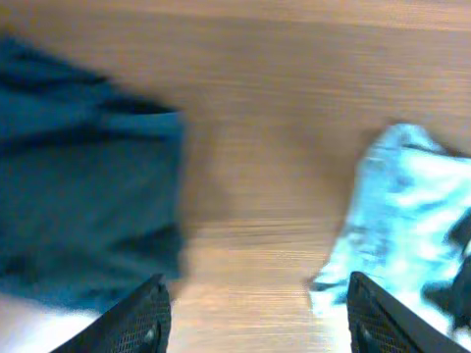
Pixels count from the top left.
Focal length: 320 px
Operator: Where should a robot be, left or right of the dark navy fabric garment near (x=65, y=146), to push it away from the side edge of the picture it's nearest?
Robot: Left
Operator: If you covered the right half of this photo with your hand, would most of the cloth near (x=420, y=186) still be visible?
Robot: No
Operator: Which way should the wrist camera pan, right or left, to push the dark navy fabric garment near (x=65, y=146) out of the image soonest?
Robot: Right
